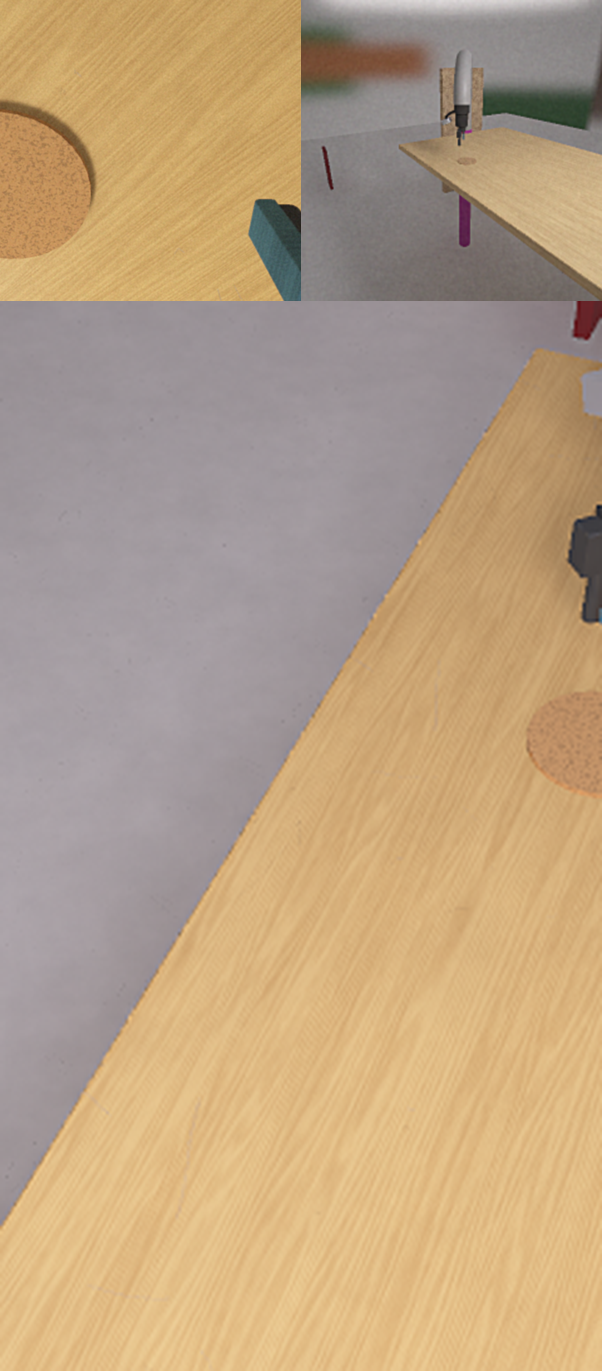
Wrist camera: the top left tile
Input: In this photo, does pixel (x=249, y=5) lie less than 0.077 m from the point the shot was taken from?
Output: Nope.
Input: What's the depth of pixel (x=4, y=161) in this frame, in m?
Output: 0.170 m.
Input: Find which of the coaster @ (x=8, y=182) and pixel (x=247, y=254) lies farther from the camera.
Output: Pixel (x=247, y=254).
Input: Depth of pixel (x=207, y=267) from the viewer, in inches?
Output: 8.7 in.
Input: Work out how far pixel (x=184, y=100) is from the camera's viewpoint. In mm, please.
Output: 172 mm.
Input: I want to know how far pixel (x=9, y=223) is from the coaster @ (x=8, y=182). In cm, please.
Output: 2.7 cm.
